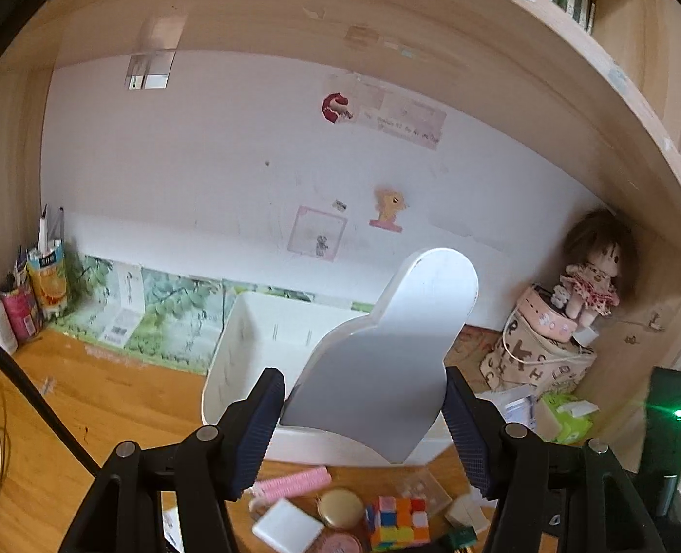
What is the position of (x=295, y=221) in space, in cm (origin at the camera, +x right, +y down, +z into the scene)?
(-6.3, -7.8, 41.6)

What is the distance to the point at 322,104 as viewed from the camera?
0.34 m

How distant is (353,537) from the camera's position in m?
0.22

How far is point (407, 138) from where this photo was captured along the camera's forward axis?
37.0 centimetres

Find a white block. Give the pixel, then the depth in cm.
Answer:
[287, 535], 20.5 cm

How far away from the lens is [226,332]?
1.234 feet

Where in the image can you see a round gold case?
[342,508]

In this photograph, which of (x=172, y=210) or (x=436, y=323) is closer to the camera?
(x=436, y=323)

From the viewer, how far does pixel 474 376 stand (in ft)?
1.79

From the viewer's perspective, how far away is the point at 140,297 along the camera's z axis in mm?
445

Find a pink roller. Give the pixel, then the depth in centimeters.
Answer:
(292, 482), 27.0 centimeters

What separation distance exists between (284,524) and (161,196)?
44.7cm

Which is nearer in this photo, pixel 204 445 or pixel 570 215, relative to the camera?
pixel 204 445

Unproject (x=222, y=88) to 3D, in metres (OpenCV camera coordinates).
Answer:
(-0.159, -0.250, 0.318)

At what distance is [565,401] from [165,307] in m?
0.77

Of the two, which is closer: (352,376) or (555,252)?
(352,376)

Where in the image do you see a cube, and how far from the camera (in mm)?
(399, 523), 220 mm

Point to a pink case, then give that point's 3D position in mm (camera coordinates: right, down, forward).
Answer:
[336, 552], at (-10, 277, 205)

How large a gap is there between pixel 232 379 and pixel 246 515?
0.661 ft

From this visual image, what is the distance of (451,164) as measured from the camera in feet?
1.28

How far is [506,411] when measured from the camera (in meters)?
0.17

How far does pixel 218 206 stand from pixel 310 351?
0.913ft
